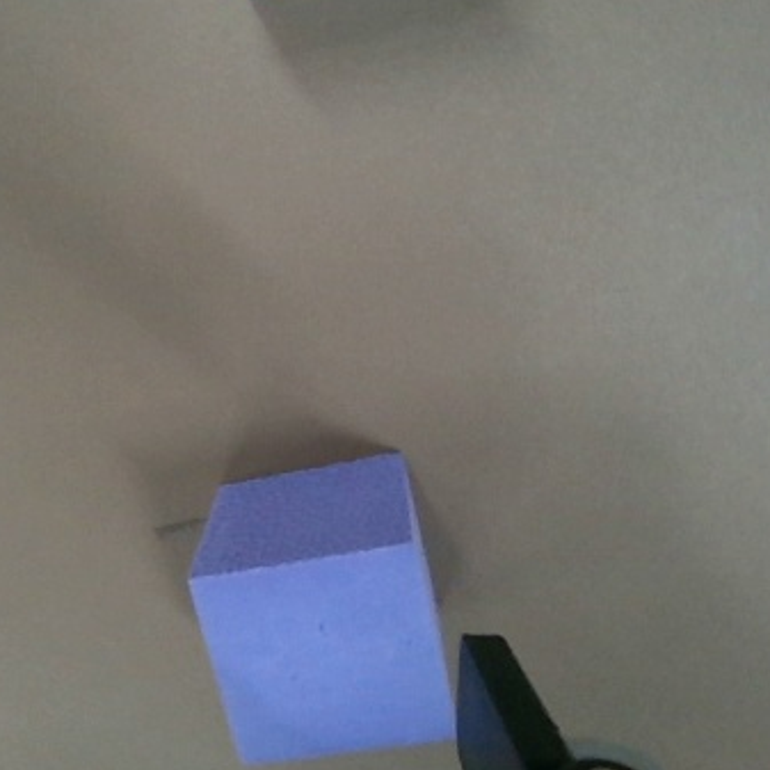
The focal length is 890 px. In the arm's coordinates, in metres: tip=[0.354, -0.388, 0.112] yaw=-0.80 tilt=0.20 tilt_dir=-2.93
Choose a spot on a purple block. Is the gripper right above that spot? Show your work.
Purple block: at (318, 608)
Spot straight below the gripper: (262, 446)
Offset right in the image ≈ 0.021 m
Offset up in the image ≈ -0.017 m
Image right, in the arm's axes = (cos(yaw), sin(yaw)) = (cos(-0.80), sin(-0.80)) = (0.697, -0.717)
Image up, in the arm's axes = (-sin(yaw), cos(yaw)) = (0.717, 0.697)
Move = offset right × image right + offset up × image up = 0.021 × (0.697, -0.717) + (-0.017) × (0.717, 0.697) = (0.002, -0.027) m
New position = tip + move = (0.354, -0.388) + (0.002, -0.027) = (0.356, -0.415) m
Length of the move = √(0.002² + (-0.027)²) = 0.027 m
Lined up (within 0.02 m)? 0.027 ≥ 0.02, so no
